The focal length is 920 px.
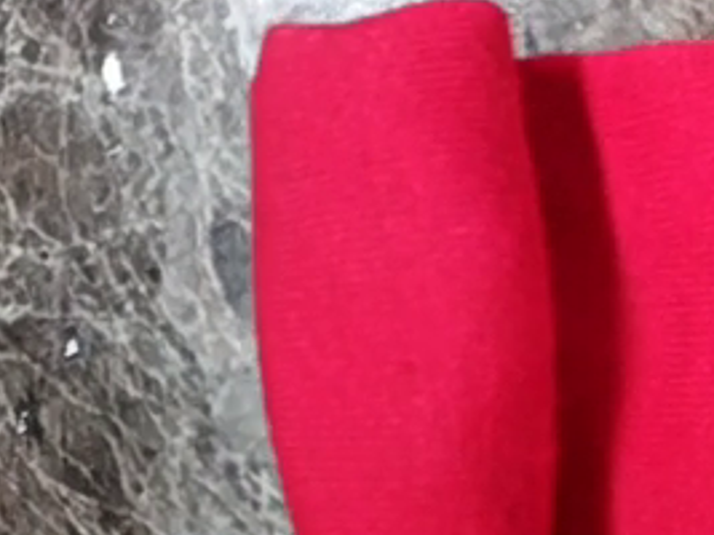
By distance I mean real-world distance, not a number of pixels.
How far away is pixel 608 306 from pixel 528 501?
1.9 cm

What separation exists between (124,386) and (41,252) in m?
0.021

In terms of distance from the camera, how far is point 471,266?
0.067 meters

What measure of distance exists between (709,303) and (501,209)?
0.020 meters

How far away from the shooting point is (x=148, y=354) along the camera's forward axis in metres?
0.105

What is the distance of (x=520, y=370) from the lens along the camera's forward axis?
0.068m

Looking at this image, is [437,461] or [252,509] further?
[252,509]

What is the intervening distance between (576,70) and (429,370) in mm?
31

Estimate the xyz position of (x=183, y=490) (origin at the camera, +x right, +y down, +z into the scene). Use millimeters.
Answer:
(-20, 26, 103)

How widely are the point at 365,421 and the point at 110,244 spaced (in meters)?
0.052

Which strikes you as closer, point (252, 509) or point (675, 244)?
point (675, 244)

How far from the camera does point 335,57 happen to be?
0.071 m

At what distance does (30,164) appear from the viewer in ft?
0.375

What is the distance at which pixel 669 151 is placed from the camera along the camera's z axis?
7.4 cm

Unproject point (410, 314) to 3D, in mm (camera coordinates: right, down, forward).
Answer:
(4, 3, 67)

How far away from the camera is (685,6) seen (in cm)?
8.1

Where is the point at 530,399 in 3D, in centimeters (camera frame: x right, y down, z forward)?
(1.3, 1.0, 6.8)

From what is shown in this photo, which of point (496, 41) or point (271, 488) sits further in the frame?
point (271, 488)

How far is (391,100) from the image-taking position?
69mm

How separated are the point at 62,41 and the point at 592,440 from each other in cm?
8.2

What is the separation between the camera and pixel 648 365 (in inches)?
2.93
